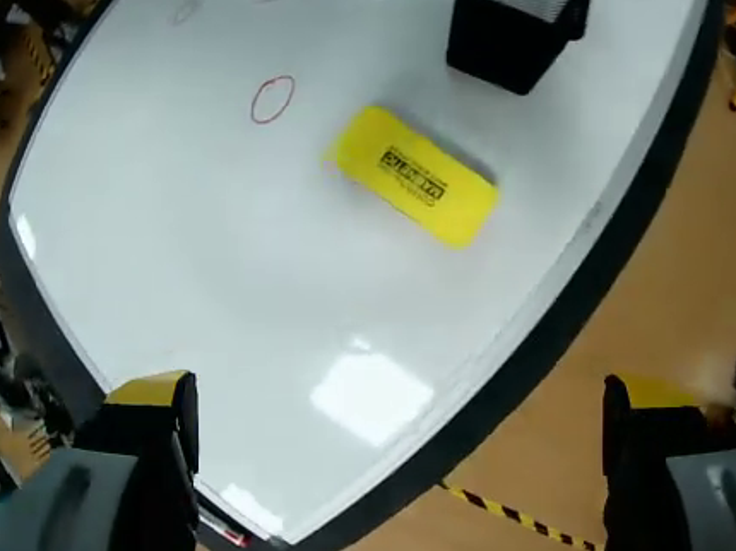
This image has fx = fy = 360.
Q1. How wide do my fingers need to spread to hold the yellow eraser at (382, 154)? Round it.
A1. 0.05 meters.

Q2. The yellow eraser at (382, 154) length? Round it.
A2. 0.11 meters.

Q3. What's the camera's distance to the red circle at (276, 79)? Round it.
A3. 0.27 meters.

